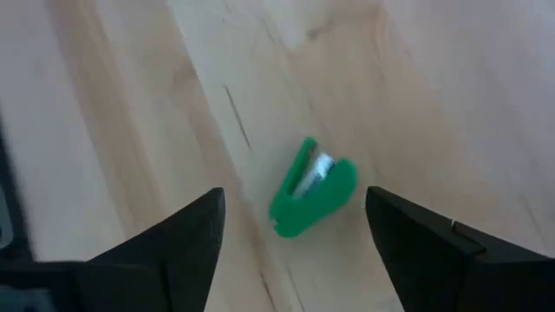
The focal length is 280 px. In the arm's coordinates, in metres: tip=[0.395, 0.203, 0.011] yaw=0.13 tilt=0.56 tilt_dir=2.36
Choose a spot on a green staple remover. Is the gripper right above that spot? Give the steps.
Green staple remover: pixel (313, 187)
Going straight down, the gripper lands at: (302, 204)
Gap right in the image ≈ 0.004 m
Gap up in the image ≈ 0.007 m
Image right, in the arm's axes = (cos(yaw), sin(yaw)) = (cos(0.13), sin(0.13)) = (0.992, 0.130)
Image up, in the arm's axes = (-sin(yaw), cos(yaw)) = (-0.130, 0.992)
Move = gap right × image right + gap up × image up = 0.004 × (0.992, 0.130) + 0.007 × (-0.130, 0.992) = (0.003, 0.007) m
Goal = tip + move = (0.395, 0.203) + (0.003, 0.007) = (0.398, 0.210) m
Distance to move = √(0.003² + 0.007²) = 0.008 m
Lined up (within 0.02 m)? 0.008 < 0.02, so yes
